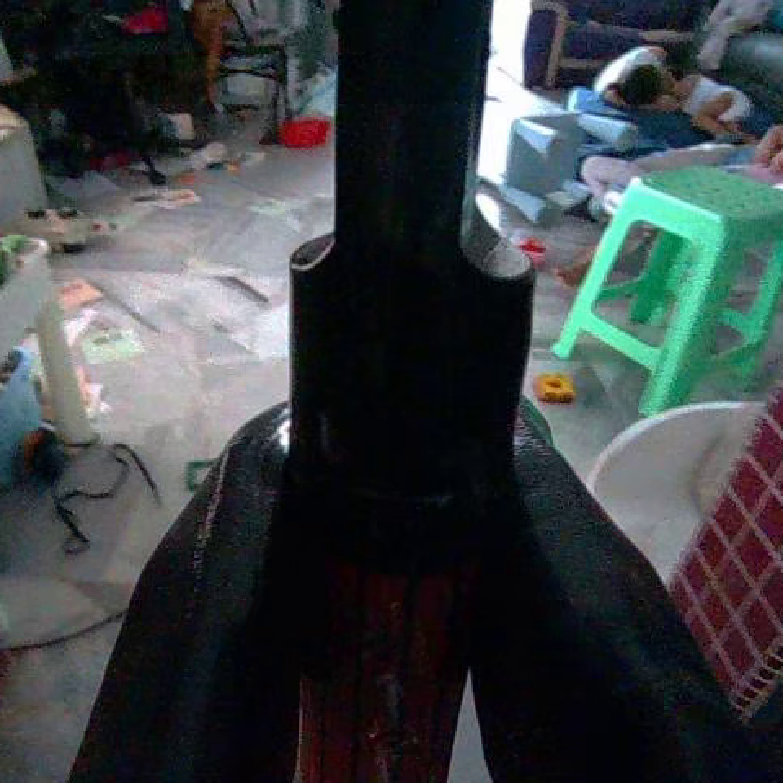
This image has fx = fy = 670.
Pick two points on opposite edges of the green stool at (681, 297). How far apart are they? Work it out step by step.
Physical size ≈ 41.9 cm
Edges: (649, 369), (735, 177)
Apparent size = √((735 − 649)² + (369 − 177)²) = 210 px
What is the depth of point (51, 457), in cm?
118.1
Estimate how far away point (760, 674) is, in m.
0.666
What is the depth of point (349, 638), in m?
0.073
